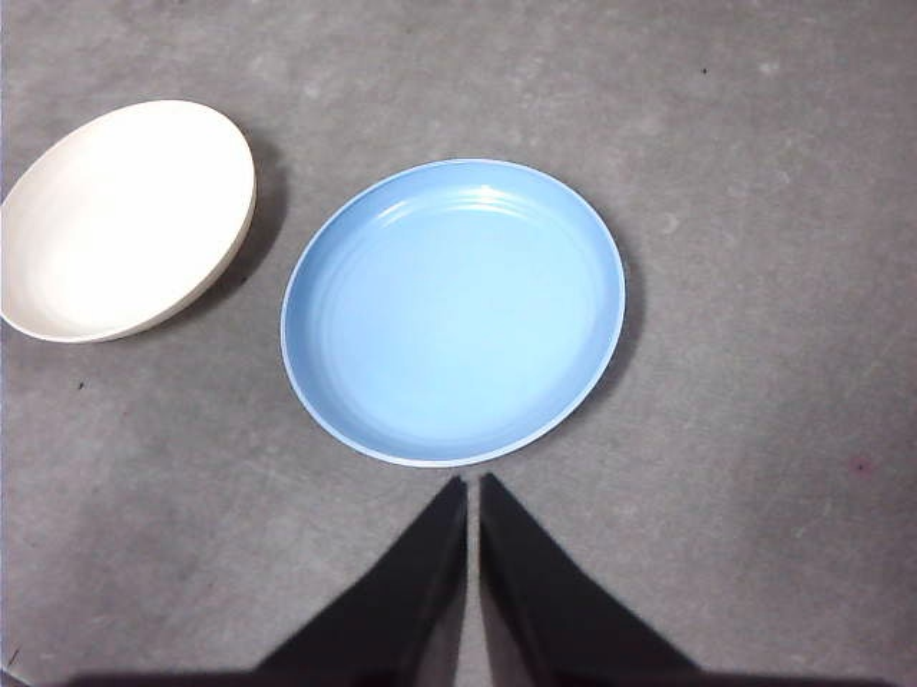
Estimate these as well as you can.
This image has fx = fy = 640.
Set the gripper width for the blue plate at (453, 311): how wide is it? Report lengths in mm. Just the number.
198
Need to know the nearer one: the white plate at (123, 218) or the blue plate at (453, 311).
blue plate
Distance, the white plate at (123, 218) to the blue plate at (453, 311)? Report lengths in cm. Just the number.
25.0
